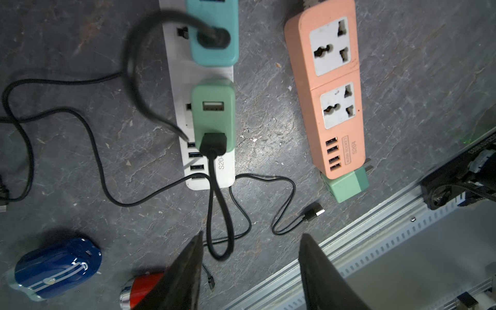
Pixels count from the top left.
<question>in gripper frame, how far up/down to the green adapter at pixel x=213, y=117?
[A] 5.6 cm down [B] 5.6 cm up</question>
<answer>B</answer>
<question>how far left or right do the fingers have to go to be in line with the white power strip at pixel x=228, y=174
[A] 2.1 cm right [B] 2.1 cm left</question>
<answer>B</answer>
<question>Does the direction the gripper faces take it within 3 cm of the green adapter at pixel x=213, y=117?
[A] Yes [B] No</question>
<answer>B</answer>
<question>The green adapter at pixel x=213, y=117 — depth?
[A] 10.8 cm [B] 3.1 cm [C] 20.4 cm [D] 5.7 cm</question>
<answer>A</answer>
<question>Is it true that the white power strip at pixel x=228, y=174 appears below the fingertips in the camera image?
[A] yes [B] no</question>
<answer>B</answer>
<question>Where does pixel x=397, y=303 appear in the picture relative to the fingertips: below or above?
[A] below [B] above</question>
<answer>A</answer>
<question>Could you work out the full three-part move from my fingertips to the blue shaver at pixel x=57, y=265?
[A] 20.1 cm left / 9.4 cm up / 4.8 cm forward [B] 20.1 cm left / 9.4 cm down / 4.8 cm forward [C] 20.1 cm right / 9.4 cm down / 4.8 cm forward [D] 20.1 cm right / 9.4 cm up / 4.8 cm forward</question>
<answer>B</answer>
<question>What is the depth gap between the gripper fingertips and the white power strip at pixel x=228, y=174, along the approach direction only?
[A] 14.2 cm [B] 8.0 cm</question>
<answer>B</answer>
